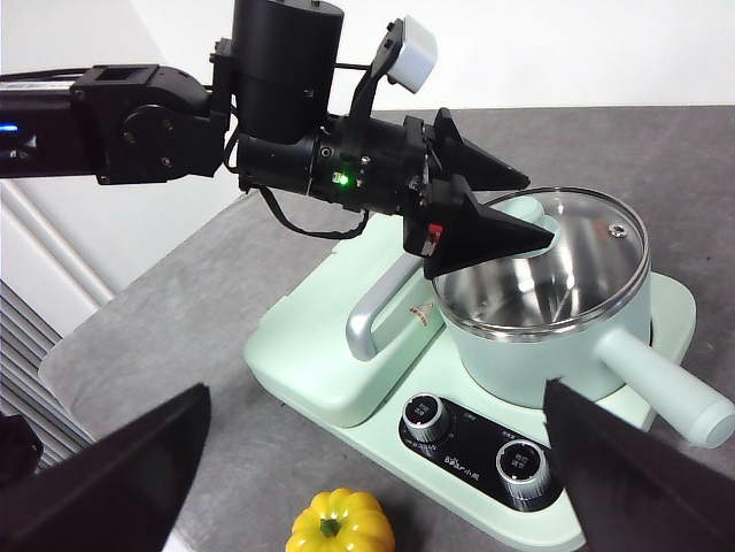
- What's the z-distance of the lid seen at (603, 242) from the camera? Answer in a sentence.
- The camera sees the lid at a depth of 38.3 centimeters.
- How far left or right should I steer the arm to line up with the lid? Answer in a sentence.
- To line the gripper up with the lid, it needs to move 16.7 centimeters to the right.
